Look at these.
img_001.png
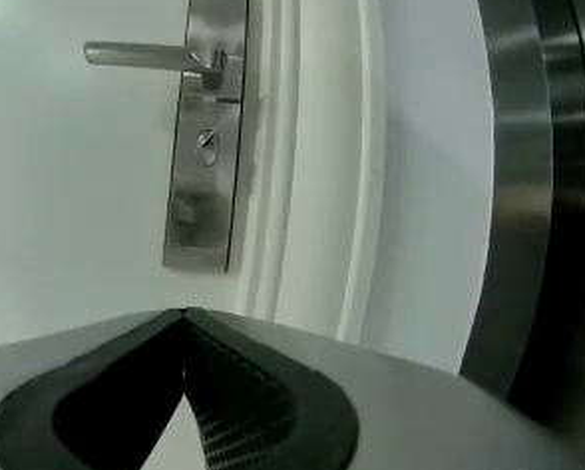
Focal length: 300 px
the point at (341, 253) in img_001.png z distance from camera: 298 millimetres.
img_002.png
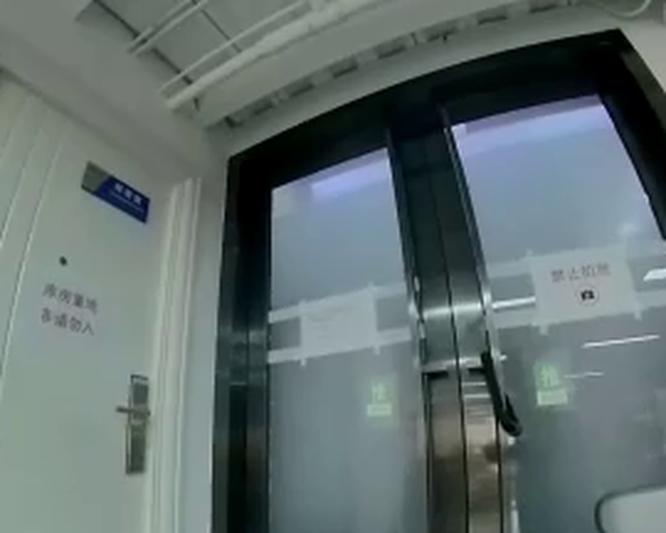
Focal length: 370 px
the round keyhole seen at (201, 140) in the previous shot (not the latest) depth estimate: 280 millimetres.
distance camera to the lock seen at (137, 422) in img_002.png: 1033 millimetres.
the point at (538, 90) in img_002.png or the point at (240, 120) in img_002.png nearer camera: The point at (538, 90) in img_002.png.
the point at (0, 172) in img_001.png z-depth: 225 millimetres.
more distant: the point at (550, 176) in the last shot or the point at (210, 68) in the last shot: The point at (210, 68) in the last shot.
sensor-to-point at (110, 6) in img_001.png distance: 229 millimetres.
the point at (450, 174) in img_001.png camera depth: 344 millimetres.
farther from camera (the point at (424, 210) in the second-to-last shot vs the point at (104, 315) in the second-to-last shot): The point at (424, 210) in the second-to-last shot.
